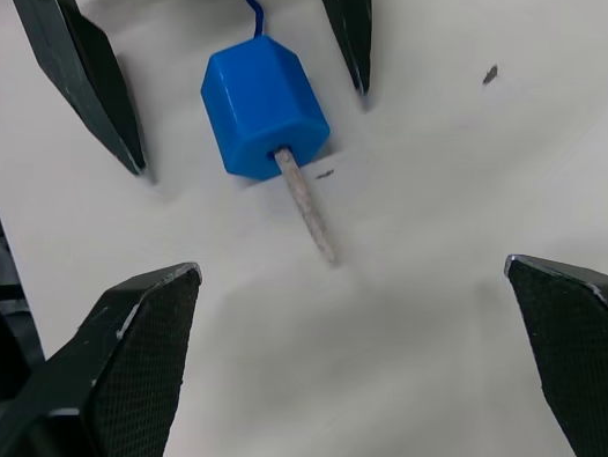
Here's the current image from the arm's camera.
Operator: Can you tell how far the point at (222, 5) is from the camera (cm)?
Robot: About 16.5 centimetres from the camera.
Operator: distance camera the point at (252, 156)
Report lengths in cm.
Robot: Around 12.4 centimetres.
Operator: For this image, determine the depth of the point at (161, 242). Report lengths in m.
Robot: About 0.140 metres from the camera.
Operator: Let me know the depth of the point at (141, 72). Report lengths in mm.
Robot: Somewhere near 161 millimetres.
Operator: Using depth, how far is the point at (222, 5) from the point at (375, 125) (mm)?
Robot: I get 74 millimetres.
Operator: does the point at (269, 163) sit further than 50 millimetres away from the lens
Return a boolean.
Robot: true
